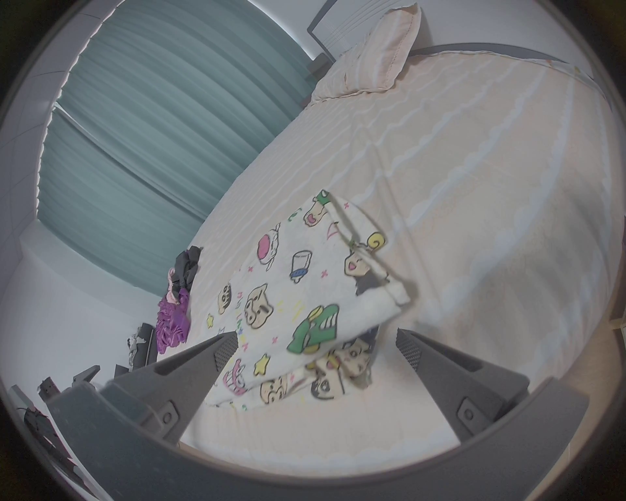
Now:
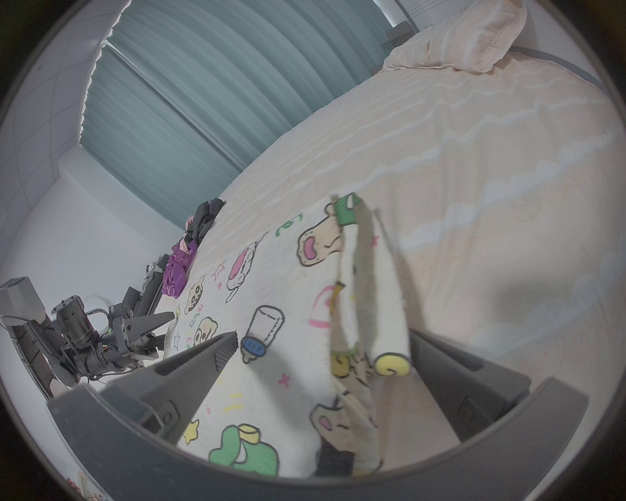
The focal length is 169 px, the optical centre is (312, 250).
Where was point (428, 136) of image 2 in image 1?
[357, 148]
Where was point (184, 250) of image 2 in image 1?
[173, 301]
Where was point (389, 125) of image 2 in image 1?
[331, 148]
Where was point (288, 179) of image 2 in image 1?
[268, 204]
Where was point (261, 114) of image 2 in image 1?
[213, 163]
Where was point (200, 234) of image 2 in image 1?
[188, 280]
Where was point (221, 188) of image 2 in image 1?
[187, 240]
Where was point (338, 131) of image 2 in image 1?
[295, 161]
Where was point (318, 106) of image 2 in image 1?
[263, 146]
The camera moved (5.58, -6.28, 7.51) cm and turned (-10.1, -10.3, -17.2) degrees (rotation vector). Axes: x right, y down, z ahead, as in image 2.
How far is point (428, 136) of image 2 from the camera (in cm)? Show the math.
Match in image 1: (357, 148)
Lens distortion: too large to triangulate
Depth by eye ≈ 12.7 cm
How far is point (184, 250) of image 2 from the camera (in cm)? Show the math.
Match in image 1: (173, 301)
Lens distortion: too large to triangulate
Depth by eye ≈ 64.5 cm
